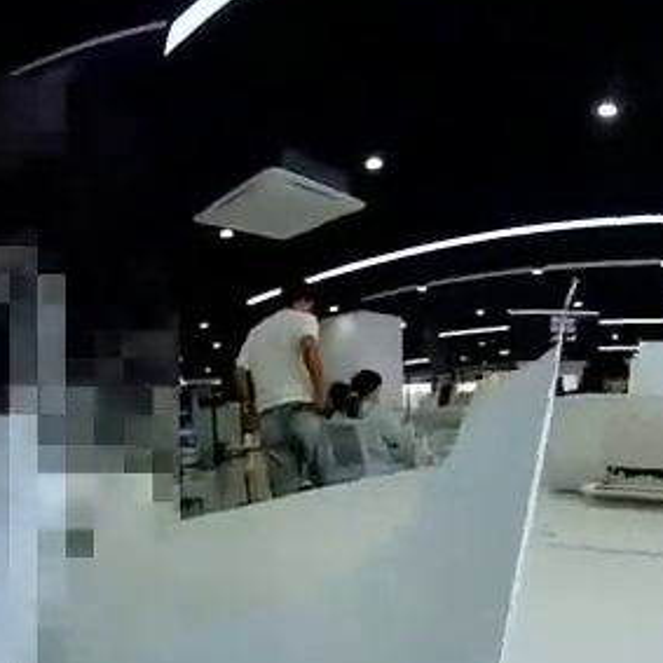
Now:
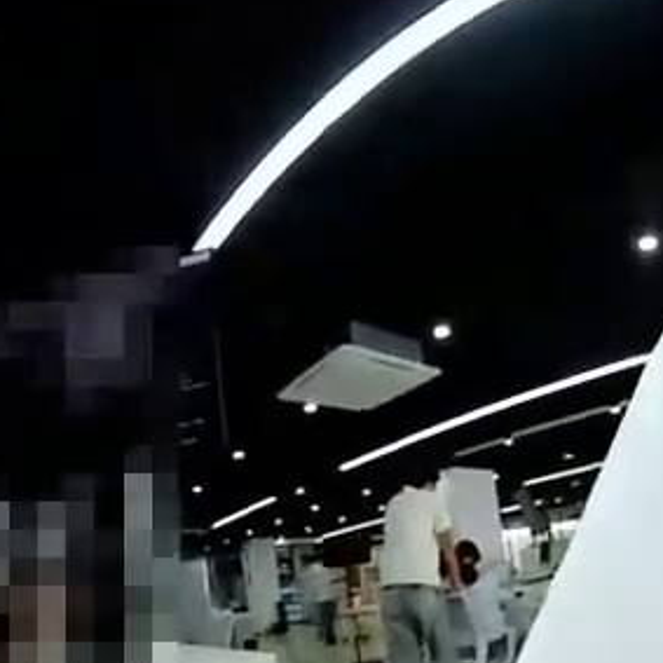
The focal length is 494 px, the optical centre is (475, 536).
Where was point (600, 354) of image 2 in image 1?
[535, 212]
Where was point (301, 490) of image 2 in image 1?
[205, 325]
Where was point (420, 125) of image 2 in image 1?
out of view
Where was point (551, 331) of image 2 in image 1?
[488, 182]
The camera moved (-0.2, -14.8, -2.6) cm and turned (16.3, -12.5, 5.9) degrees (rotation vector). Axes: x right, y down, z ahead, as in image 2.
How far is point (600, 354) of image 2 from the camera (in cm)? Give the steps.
Match in image 1: (535, 212)
Lens distortion: too large to triangulate
Depth by eye: about 410.2 cm
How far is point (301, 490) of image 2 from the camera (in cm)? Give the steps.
Match in image 1: (205, 325)
Lens distortion: too large to triangulate
Depth by eye: about 520.5 cm
